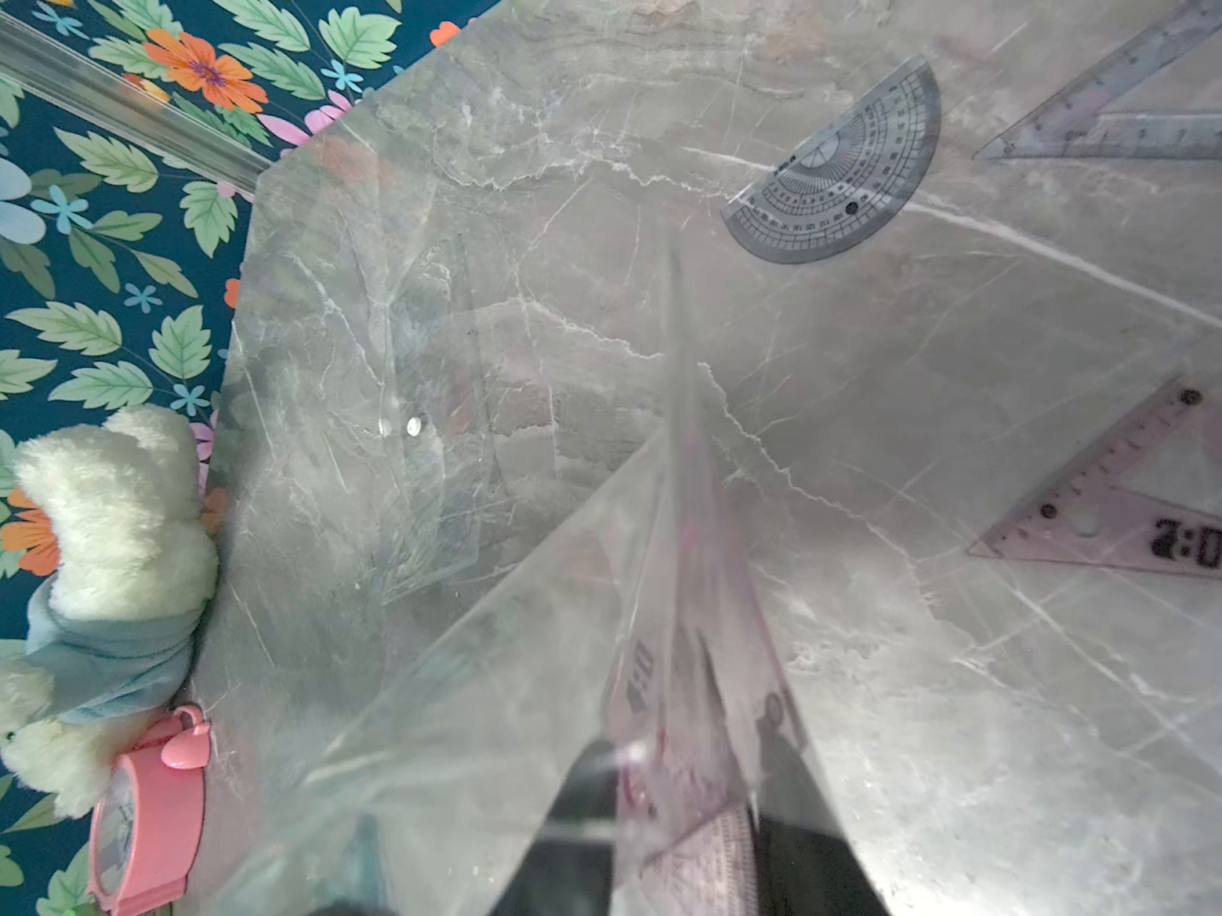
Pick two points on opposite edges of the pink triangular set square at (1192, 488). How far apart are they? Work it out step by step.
True size ~ 5.2 cm
Edge pixels: (1184, 575), (1203, 390)
Size in the image = sqrt((1203 - 1184)**2 + (575 - 390)**2) = 186 px
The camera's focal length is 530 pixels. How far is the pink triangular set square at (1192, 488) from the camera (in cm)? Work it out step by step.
Distance = focal length * true size / size in the image = 530 * 5.2 / 186 = 14.8 cm
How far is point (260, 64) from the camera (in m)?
0.489
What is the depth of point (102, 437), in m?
0.380
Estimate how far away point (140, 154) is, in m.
0.554
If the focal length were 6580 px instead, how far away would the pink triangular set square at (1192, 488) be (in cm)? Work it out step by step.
Distance = focal length * true size / size in the image = 6580 * 5.2 / 186 = 184.0 cm
